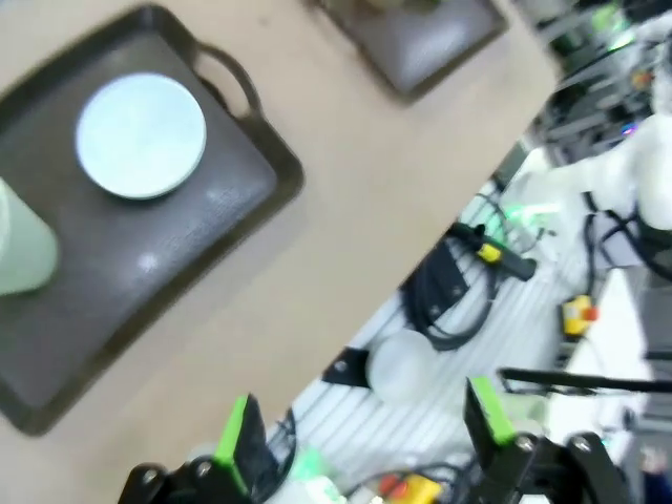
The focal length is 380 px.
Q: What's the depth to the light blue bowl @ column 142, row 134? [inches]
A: 11.0
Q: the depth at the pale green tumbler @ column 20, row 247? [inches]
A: 7.1
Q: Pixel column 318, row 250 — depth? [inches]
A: 16.0
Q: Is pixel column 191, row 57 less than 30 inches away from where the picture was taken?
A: Yes
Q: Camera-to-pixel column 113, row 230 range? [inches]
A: 12.3
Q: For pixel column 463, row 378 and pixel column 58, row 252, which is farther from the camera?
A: pixel column 463, row 378
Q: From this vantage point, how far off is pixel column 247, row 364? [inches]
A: 14.3
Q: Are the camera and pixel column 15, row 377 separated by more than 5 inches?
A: Yes
